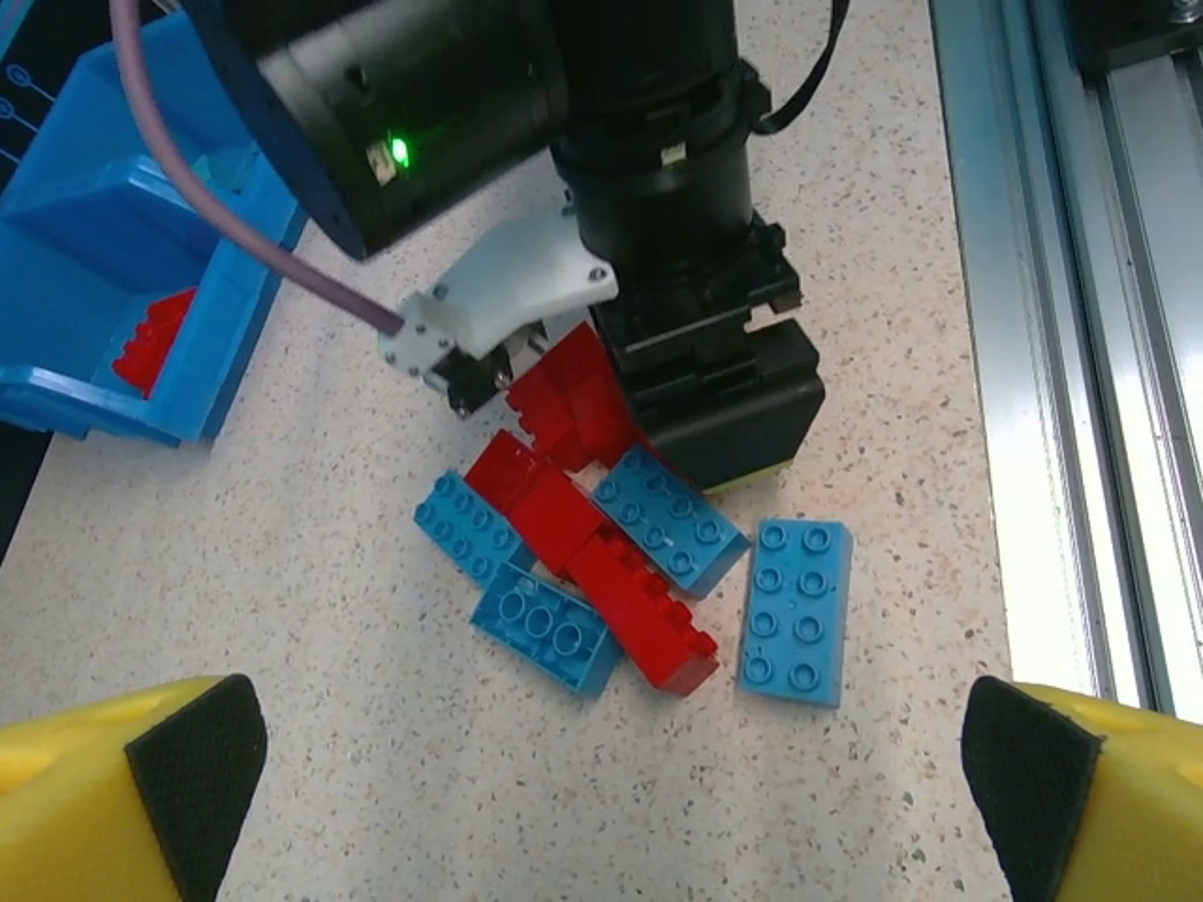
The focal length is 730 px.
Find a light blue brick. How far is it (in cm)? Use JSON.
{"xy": [796, 611], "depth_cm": 25.9}
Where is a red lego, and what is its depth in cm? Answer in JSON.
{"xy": [143, 357], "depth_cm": 54.9}
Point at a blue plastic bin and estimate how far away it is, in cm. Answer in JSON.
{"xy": [102, 239], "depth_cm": 54.8}
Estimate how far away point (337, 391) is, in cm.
45.9
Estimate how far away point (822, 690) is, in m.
0.24
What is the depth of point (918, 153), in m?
0.33
